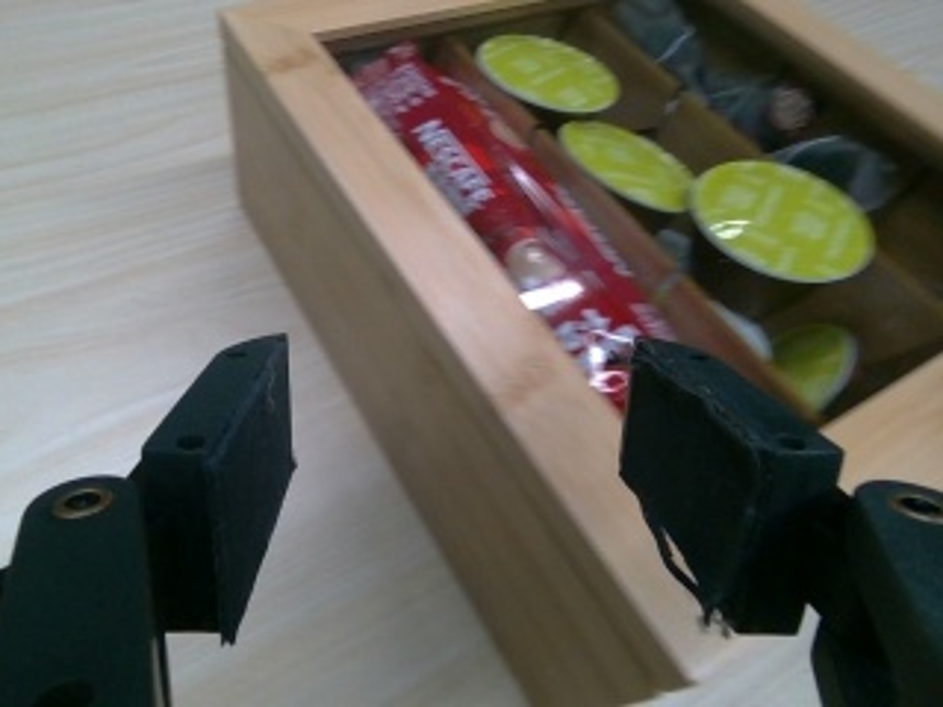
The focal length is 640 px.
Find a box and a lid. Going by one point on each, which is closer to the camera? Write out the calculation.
Box: at (496, 428), depth ≈ 14.2 cm
Lid: at (537, 66), depth ≈ 23.4 cm
Comparison: 14.2 < 23.4
Closer: box
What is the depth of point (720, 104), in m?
0.268
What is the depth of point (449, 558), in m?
0.201
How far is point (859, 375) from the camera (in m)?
0.197
